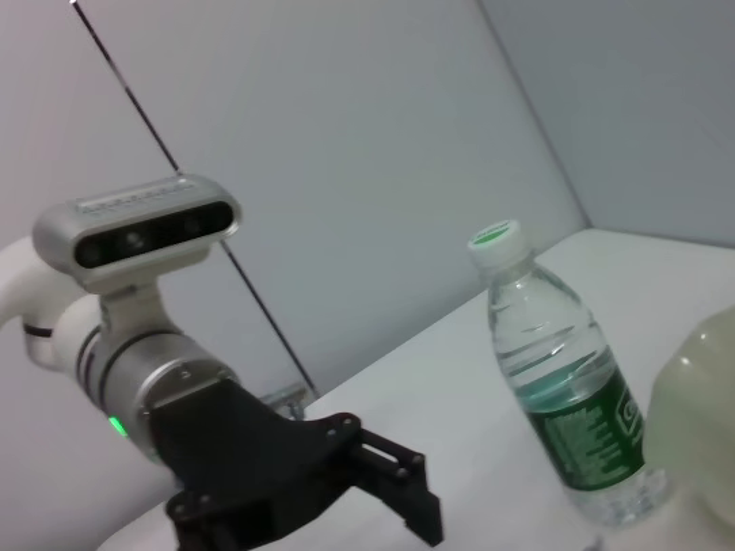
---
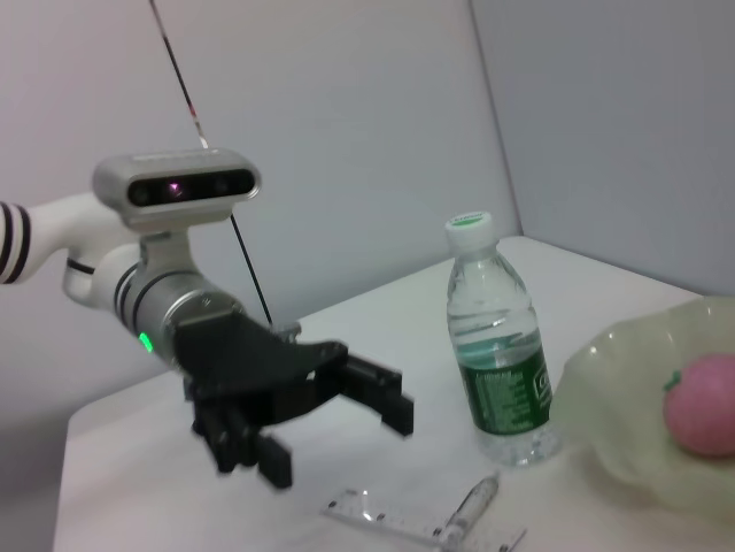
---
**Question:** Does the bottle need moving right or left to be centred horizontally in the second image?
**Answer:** left

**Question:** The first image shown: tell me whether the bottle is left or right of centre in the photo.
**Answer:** right

